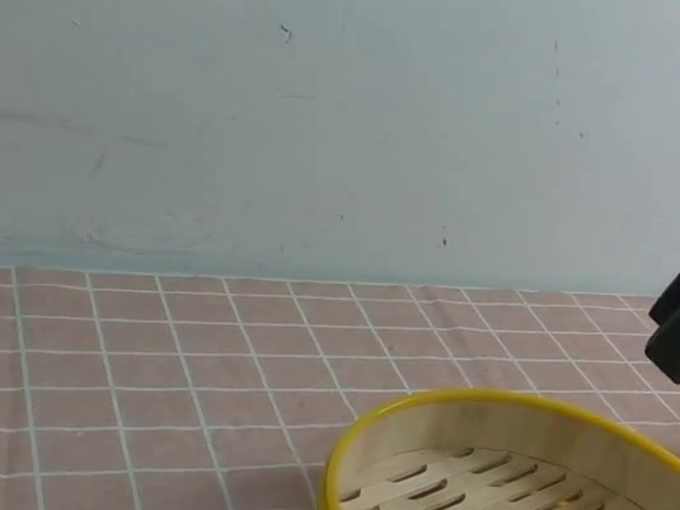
How far does the camera sit from pixel (155, 219) (cm)?
Around 79.7cm.
What distance is pixel (1, 393) from the camera at (cm)?
Around 63.4cm.
How much distance separates the camera from pixel (367, 445) (cm)?
Around 59.3cm.
Give the 3D distance separating pixel (315, 447) and pixel (1, 393). (in cm)
Around 17.8cm.
Checking: how far is pixel (446, 344) from pixel (367, 445) (cm)?
Around 22.6cm.
What distance separates pixel (193, 338) from pixel (432, 496) (cm)?
Around 21.1cm.
What's the camera depth reading for pixel (446, 344) (cm)?
Around 80.8cm.
For this image, is the camera closer to pixel (193, 338) or not, when compared with pixel (432, 496)? Yes or no?
No.
